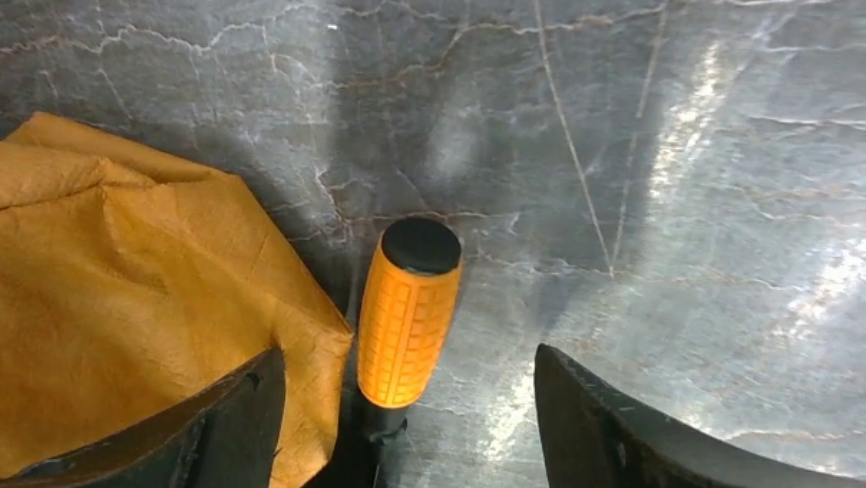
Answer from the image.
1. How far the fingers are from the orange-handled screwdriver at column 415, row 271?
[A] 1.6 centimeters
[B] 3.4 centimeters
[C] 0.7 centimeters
B
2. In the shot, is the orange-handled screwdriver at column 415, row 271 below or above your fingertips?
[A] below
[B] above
B
